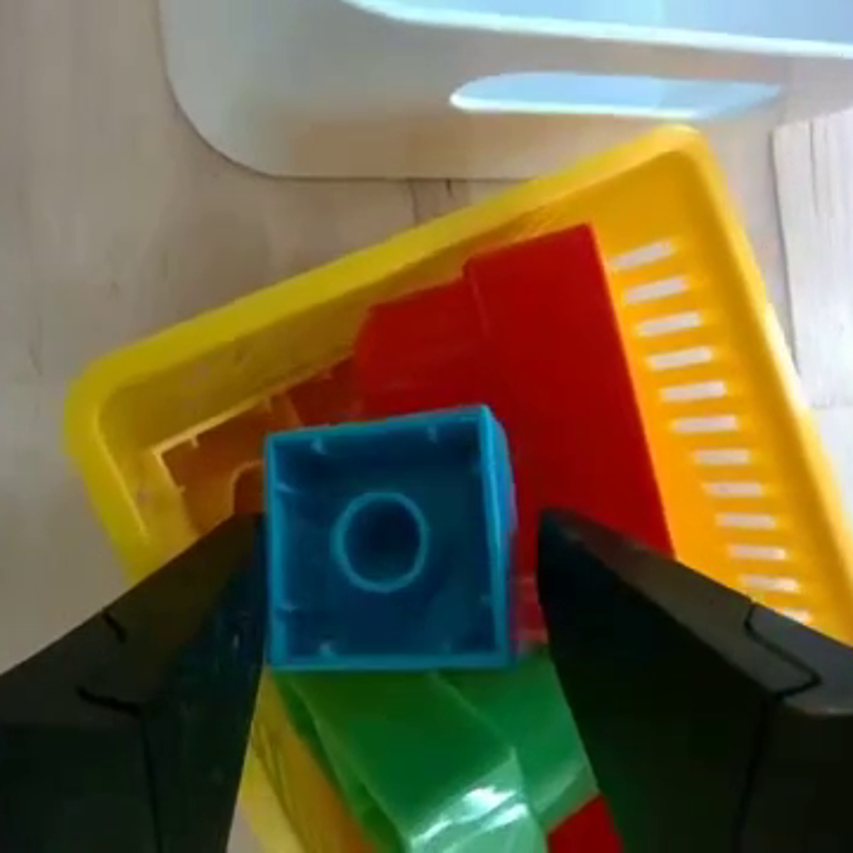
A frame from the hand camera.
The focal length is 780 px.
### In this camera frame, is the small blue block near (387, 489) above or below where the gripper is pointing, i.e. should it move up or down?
up

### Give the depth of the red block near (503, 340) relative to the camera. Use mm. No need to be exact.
about 111 mm

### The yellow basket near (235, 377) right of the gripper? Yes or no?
no

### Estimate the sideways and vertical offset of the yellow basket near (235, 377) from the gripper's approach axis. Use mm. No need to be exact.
left by 27 mm / up by 21 mm

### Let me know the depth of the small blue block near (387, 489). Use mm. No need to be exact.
about 102 mm

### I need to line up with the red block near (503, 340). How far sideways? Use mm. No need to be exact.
right by 12 mm

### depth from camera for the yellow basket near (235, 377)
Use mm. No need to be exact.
about 118 mm

